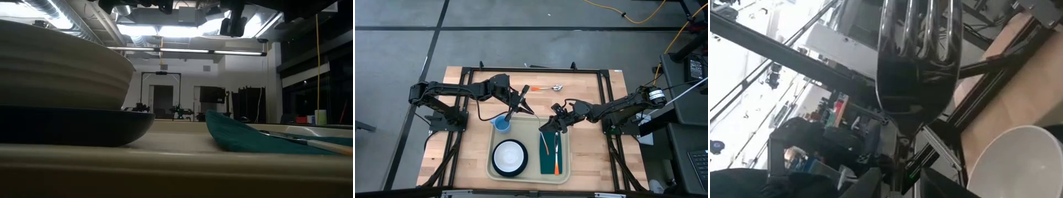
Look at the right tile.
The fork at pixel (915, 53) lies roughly 0.052 m from the fingertips.
